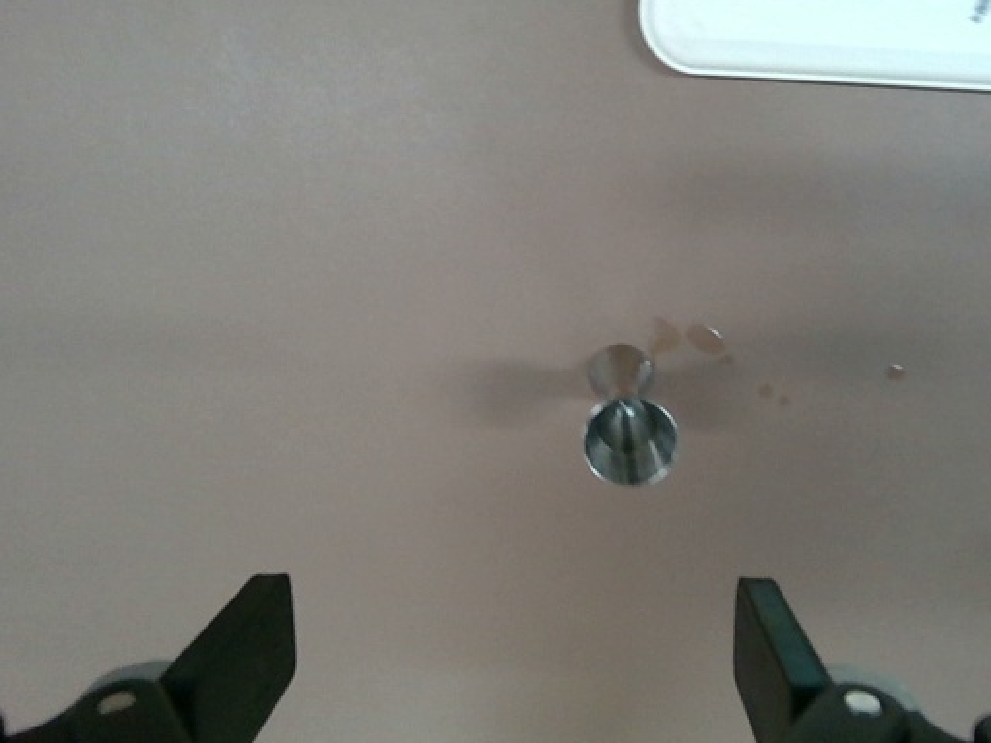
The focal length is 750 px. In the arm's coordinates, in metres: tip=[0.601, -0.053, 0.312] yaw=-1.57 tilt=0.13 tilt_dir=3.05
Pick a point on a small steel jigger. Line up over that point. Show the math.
Small steel jigger: pixel (627, 421)
Where the gripper would land: (549, 327)
Error right in the picture ≈ 0.040 m
Error up in the picture ≈ -0.024 m
Picture right, in the arm's axes = (cos(yaw), sin(yaw)) = (cos(-1.57), sin(-1.57)) = (0.001, -1.000)
Picture up, in the arm's axes = (-sin(yaw), cos(yaw)) = (1.000, 0.001)
Move = error right × picture right + error up × picture up = 0.040 × (0.001, -1.000) + (-0.024) × (1.000, 0.001) = (-0.024, -0.040) m
Target = tip + move = (0.601, -0.053) + (-0.024, -0.040) = (0.577, -0.093) m
Length of the move = √((-0.024)² + (-0.040)²) = 0.047 m
Lined up before moving (within 0.02 m)? 0.047 ≥ 0.02, so no
